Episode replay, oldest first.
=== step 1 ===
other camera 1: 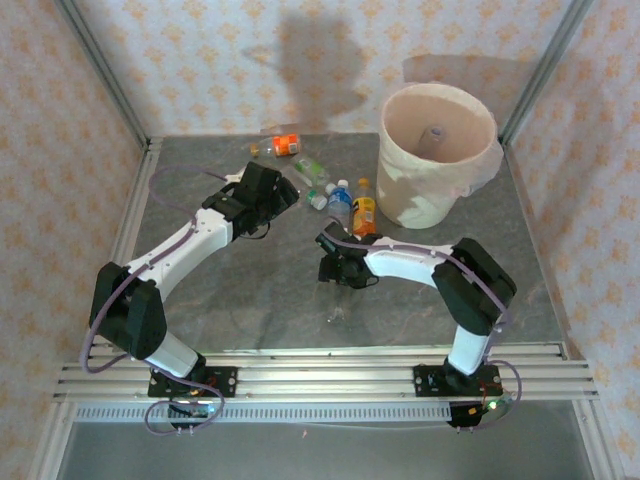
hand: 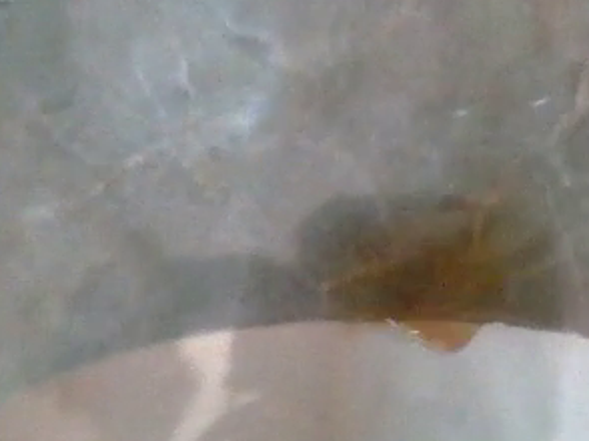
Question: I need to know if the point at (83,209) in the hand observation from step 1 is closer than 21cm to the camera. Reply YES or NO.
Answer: YES

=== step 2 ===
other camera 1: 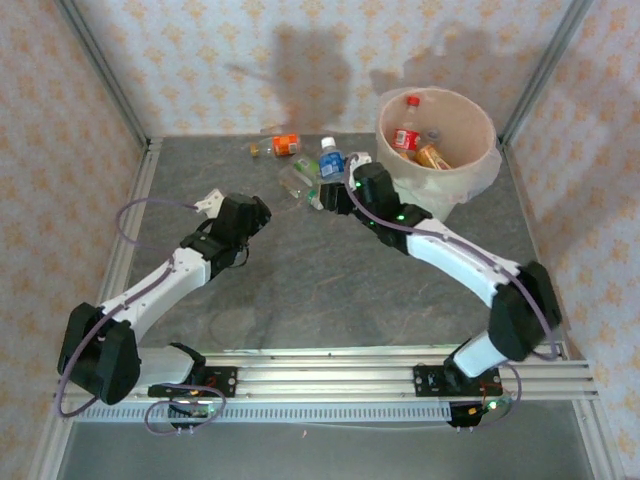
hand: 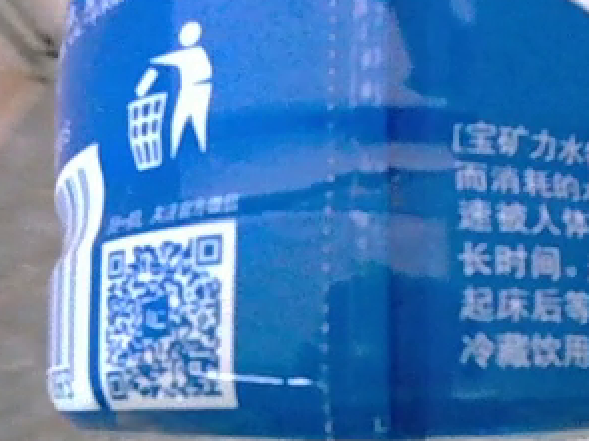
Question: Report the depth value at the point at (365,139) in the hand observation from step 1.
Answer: Somewhere near 9.1cm.

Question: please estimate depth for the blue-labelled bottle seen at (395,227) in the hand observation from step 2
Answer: Roughly 6.2cm.

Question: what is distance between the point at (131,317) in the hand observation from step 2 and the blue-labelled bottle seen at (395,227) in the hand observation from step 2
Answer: Around 2.5cm.

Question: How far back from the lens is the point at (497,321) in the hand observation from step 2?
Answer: Somewhere near 6.1cm.

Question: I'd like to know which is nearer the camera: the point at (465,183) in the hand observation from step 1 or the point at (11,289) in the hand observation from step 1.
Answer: The point at (465,183) in the hand observation from step 1 is closer to the camera.

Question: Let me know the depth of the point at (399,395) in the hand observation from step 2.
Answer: It's roughly 5.9cm from the lens.

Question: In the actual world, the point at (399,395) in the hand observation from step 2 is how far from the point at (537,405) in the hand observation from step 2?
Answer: That's roughly 1.2cm.

